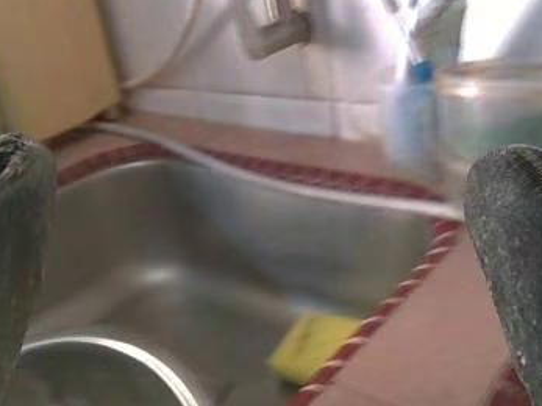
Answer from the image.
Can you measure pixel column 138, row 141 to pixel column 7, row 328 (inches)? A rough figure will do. approximately 25 inches
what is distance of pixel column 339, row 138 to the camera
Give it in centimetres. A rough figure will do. approximately 61 centimetres
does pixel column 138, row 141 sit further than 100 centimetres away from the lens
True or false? false
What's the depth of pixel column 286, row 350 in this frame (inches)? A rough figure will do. approximately 22 inches
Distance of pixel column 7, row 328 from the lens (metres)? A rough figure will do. approximately 0.08 metres
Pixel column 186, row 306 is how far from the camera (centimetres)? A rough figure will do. approximately 68 centimetres
